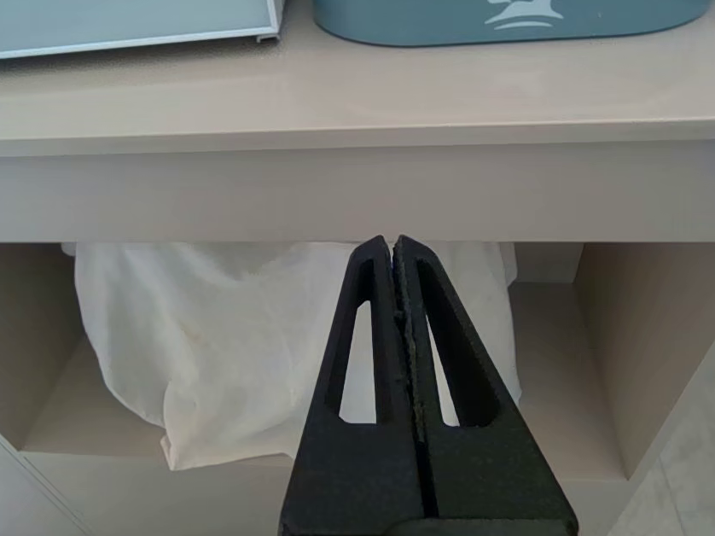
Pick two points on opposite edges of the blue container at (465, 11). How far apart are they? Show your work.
Real size ≈ 30.3 cm
Opposite edges: (315, 11), (705, 11)
Size in the image = 705 − 315 = 390 px
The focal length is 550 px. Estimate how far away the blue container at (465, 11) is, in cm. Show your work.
Depth = focal length × real size / size in the image = 550 × 30.3 / 390 = 42.7 cm
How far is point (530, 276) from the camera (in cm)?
91.3
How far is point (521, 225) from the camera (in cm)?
40.4
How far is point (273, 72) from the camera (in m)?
0.421
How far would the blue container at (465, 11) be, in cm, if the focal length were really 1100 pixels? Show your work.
Depth = focal length × real size / size in the image = 1100 × 30.3 / 390 = 85.5 cm
